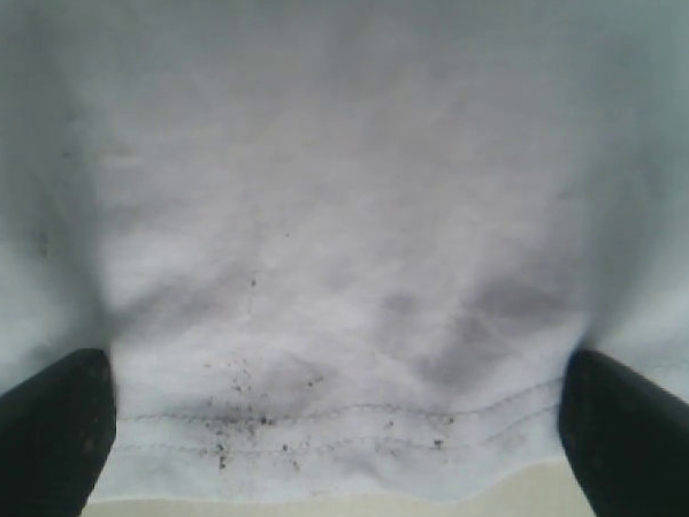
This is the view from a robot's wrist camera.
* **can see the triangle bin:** Nope
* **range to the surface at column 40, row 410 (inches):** 4
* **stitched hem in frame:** Yep
